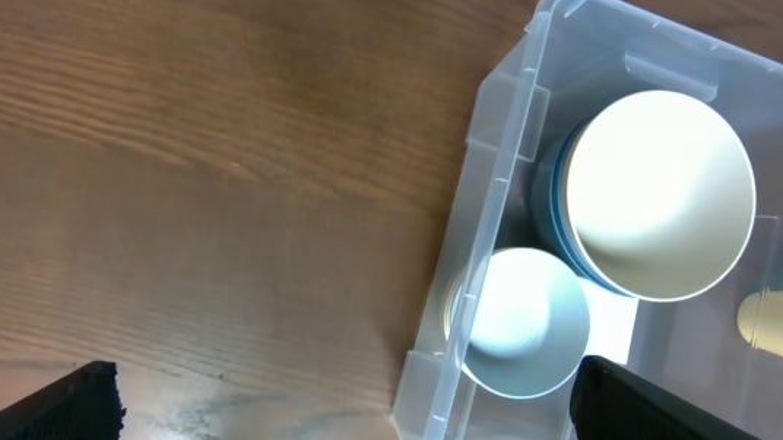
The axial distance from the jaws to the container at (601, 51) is 0.336 meters.
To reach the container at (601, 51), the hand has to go right.
